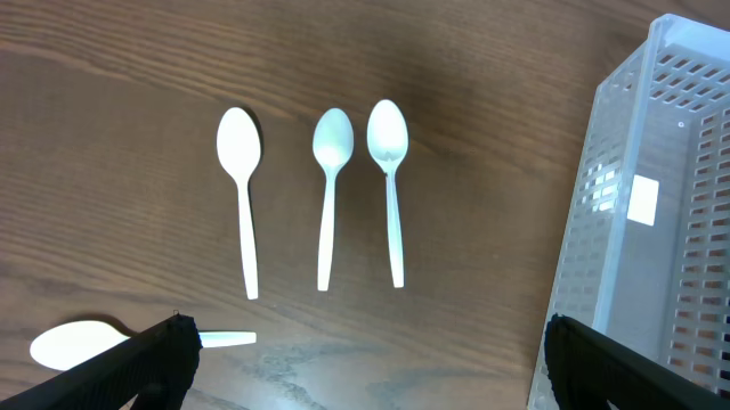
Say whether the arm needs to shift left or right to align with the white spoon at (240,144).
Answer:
left
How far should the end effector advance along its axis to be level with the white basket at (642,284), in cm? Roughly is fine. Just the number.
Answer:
20
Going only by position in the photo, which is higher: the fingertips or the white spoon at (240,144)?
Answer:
the white spoon at (240,144)
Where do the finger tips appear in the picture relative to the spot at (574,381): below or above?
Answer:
above
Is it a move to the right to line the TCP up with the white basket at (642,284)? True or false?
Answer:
true
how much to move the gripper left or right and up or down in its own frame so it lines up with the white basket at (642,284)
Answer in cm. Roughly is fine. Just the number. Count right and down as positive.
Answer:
[25, 14]
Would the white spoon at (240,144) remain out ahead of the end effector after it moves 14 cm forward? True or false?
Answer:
true
